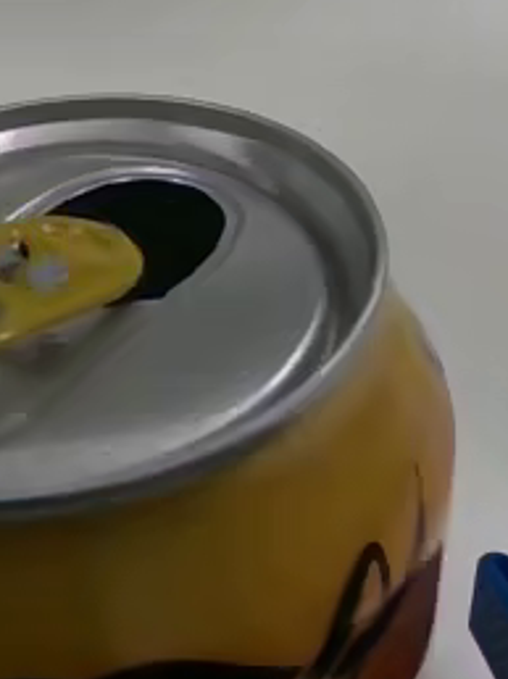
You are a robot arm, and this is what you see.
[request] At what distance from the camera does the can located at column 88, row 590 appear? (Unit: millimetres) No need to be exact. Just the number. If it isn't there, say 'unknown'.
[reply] 67
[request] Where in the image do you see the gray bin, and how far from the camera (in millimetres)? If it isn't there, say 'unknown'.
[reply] unknown
